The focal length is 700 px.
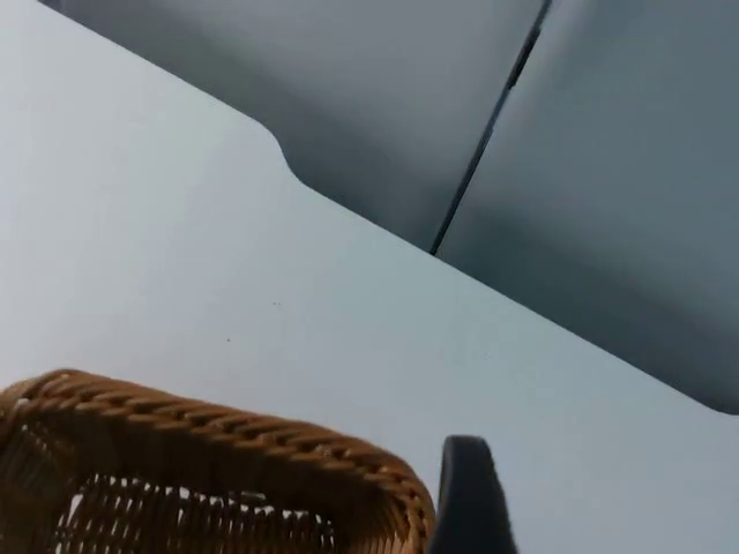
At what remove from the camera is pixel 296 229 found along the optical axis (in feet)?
1.638

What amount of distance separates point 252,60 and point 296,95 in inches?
1.78

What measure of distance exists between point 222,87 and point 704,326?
447 millimetres

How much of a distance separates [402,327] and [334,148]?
211 mm

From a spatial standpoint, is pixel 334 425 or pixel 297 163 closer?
pixel 334 425

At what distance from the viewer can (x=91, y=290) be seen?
449mm

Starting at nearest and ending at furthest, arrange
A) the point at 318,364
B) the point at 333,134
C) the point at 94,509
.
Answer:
the point at 94,509, the point at 318,364, the point at 333,134

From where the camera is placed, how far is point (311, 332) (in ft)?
1.516

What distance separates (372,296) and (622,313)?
0.219 metres

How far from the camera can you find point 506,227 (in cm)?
56.9

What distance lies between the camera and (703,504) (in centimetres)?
45.2

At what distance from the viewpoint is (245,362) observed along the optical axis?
0.443m

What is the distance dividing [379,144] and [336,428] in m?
0.256

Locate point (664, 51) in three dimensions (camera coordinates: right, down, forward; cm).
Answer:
(17.1, -14.3, 41.1)

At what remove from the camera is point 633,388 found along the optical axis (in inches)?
19.09

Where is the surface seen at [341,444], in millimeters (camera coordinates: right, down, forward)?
(-14, 74, 352)

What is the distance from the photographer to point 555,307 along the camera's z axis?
60.4 cm

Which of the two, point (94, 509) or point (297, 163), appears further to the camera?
point (297, 163)

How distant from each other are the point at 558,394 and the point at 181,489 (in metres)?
0.248

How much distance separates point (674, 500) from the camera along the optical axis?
1.477ft

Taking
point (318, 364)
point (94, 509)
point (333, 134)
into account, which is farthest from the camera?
point (333, 134)

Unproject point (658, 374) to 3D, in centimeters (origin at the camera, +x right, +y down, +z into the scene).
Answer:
(24.5, 6.5, 59.8)

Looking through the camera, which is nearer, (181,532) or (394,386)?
(181,532)
